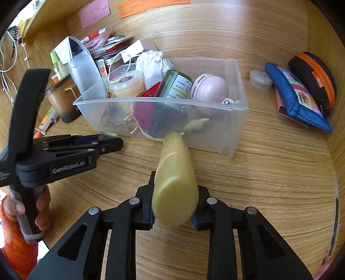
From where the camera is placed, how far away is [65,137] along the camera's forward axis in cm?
14.9

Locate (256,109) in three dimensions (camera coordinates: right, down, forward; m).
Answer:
(0.161, -0.062, 0.205)

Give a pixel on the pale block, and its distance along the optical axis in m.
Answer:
(108, 135), 0.186 m

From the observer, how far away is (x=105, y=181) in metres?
0.159

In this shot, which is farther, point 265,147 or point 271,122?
point 271,122

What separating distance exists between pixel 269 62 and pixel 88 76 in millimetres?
504

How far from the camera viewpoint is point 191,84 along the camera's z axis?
0.169m

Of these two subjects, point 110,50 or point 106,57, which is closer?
point 110,50

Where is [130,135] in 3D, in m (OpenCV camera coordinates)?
(-0.064, -0.012, 0.204)

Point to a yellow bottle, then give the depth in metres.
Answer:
(175,178), 0.070 metres

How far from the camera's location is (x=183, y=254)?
9.3 centimetres

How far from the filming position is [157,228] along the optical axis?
0.377ft

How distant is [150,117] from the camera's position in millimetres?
149

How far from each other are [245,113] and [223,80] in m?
0.092

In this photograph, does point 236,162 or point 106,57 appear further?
point 106,57

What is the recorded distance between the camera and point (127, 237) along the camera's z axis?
0.049 m

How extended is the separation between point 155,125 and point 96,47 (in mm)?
312

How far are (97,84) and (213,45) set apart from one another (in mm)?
290

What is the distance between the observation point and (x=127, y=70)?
0.894 ft
